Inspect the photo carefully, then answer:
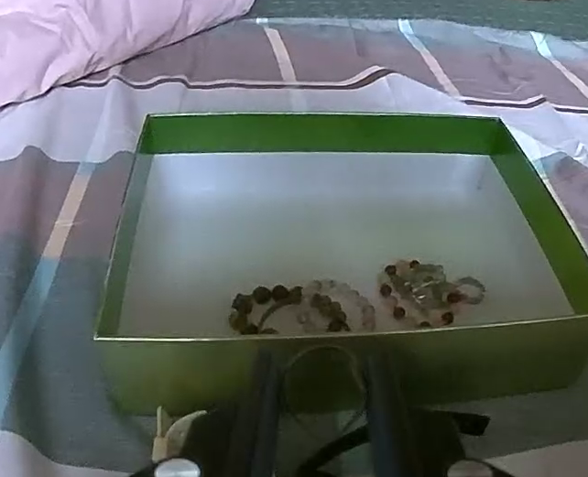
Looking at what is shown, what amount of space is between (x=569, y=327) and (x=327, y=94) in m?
0.386

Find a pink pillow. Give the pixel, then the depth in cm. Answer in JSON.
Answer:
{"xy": [27, 9], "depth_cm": 52.6}

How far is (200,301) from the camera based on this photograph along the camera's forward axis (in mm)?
358

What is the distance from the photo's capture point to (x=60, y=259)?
1.247 ft

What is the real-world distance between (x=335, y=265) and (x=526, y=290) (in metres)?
0.134

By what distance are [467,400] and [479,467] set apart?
0.247 meters

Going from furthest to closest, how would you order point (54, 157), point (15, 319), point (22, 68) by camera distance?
1. point (22, 68)
2. point (54, 157)
3. point (15, 319)

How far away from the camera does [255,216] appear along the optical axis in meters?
0.422

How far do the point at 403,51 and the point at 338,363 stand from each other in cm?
52.0

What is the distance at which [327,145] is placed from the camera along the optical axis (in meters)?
0.424

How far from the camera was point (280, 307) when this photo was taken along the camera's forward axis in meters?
0.351

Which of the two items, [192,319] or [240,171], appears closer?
[192,319]

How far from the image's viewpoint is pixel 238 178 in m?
0.433

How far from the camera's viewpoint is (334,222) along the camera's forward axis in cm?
42.0

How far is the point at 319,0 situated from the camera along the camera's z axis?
2.709ft

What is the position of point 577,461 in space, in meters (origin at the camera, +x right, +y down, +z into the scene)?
(0.161, 0.130, 0.276)

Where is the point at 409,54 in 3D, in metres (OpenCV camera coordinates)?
(0.145, -0.233, 0.676)

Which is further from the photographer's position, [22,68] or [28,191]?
[22,68]
